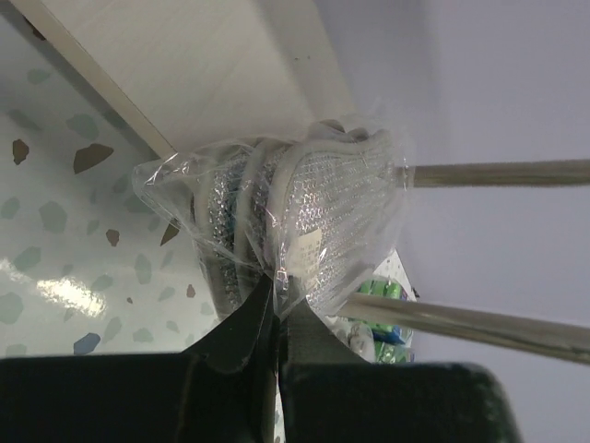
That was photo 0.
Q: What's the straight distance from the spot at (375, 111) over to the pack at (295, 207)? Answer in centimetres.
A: approximately 39.9 cm
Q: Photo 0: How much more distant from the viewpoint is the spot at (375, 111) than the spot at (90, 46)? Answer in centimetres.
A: approximately 35.1 cm
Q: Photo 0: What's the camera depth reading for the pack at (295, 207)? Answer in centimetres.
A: approximately 14.6 cm
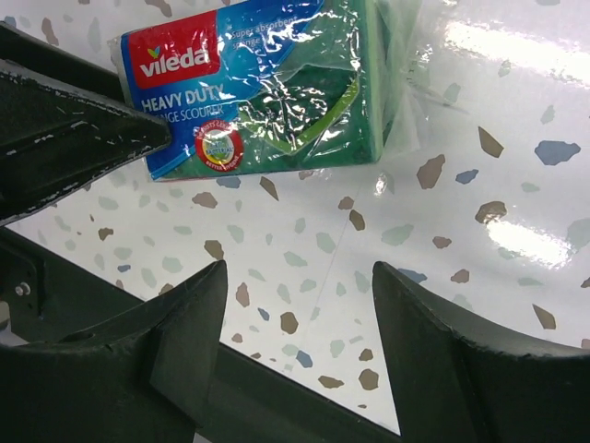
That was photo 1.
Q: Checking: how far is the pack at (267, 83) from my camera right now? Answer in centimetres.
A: approximately 15.1 cm
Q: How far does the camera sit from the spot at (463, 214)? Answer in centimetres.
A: approximately 20.3 cm
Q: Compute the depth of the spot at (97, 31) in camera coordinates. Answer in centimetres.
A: approximately 24.8 cm
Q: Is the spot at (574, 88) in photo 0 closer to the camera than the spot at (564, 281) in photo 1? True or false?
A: false
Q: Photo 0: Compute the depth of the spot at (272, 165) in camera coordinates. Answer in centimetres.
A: approximately 15.2 cm
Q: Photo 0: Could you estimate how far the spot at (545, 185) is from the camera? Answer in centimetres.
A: approximately 32.5 cm
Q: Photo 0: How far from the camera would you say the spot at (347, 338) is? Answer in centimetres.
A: approximately 46.9 cm
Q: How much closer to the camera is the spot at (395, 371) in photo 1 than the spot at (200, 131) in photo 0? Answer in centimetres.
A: 8.9 cm
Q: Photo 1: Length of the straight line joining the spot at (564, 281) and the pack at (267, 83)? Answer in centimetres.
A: approximately 18.7 cm
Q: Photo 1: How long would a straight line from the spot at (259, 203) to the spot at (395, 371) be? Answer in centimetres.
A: approximately 15.8 cm
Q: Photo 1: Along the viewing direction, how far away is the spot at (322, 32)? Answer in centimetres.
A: approximately 13.8 cm
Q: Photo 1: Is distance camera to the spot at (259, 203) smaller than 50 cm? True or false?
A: true
